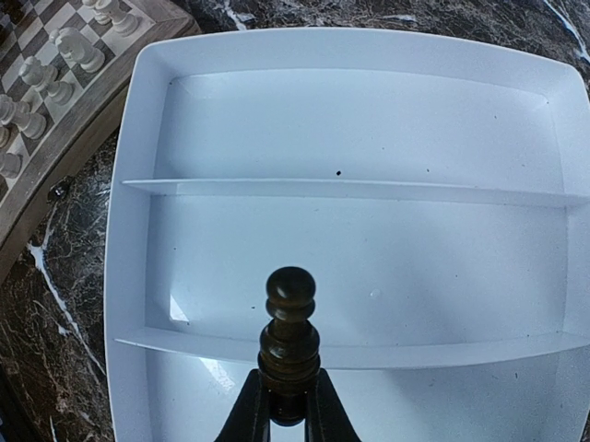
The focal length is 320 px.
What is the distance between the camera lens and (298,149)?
168mm

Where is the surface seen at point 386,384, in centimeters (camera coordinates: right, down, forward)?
(5.3, 8.7, 14.7)

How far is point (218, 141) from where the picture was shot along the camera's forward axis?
17.3cm

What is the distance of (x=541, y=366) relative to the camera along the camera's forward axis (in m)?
0.135

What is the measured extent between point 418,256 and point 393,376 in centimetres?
6.5

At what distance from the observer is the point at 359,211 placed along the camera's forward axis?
0.525 feet

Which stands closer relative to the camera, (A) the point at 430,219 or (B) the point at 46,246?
(A) the point at 430,219

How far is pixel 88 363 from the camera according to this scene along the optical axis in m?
0.169

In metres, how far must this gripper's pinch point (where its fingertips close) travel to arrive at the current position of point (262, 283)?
0.072

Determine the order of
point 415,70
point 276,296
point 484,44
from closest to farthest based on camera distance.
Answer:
1. point 276,296
2. point 484,44
3. point 415,70

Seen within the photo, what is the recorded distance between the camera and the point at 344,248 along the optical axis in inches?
6.25

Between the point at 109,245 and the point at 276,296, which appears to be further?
the point at 109,245

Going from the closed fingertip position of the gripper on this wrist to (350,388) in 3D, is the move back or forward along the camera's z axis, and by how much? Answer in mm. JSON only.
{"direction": "forward", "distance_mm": 56}

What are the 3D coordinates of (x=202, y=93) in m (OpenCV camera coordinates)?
(-0.052, -0.079, 0.178)

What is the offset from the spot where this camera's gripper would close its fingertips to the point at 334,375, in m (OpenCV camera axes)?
(0.025, 0.029, 0.058)

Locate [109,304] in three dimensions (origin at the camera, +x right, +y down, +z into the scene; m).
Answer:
(-0.087, 0.041, 0.135)

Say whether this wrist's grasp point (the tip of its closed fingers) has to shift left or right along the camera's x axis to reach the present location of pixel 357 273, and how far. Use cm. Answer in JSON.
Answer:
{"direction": "right", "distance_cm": 3.6}

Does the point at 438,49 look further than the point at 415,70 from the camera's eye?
No

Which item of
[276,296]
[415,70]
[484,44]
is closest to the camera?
[276,296]

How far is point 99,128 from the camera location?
0.173 m

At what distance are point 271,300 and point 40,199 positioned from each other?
19.8cm

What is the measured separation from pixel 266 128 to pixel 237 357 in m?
0.121

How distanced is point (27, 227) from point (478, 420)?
325 mm

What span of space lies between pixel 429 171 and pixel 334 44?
8.5 centimetres

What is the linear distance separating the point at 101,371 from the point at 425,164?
0.237 meters

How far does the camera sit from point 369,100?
6.56 inches

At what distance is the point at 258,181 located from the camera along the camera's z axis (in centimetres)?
14.8
